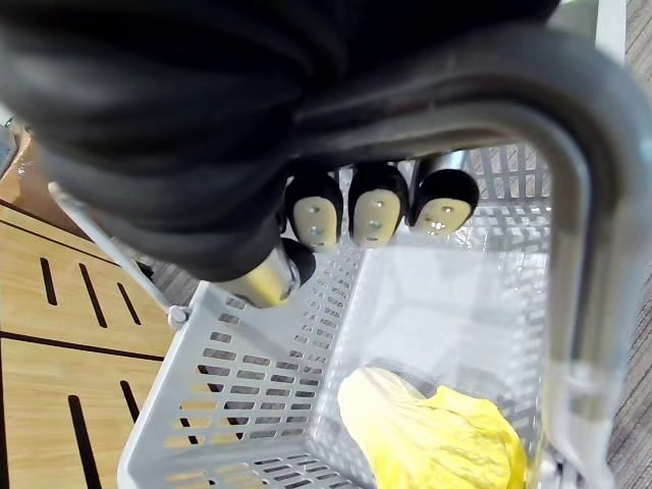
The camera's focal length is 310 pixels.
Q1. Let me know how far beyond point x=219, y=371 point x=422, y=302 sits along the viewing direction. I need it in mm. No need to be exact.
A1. Point x=422, y=302 sits 86mm further back.

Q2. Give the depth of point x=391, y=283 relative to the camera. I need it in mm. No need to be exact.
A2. I'd estimate 363mm.

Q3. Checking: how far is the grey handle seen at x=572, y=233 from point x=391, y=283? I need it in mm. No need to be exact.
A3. Best guess: 317mm.

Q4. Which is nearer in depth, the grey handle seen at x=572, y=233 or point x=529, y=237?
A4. The grey handle seen at x=572, y=233 is in front.

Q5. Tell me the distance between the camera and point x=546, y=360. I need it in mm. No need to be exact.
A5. Maybe 73mm.

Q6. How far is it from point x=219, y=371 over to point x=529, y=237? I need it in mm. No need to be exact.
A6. About 313mm, straight-line.

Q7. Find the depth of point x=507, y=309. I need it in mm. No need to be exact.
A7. I'd estimate 296mm.

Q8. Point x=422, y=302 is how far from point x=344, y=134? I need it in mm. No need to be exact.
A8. About 303mm.

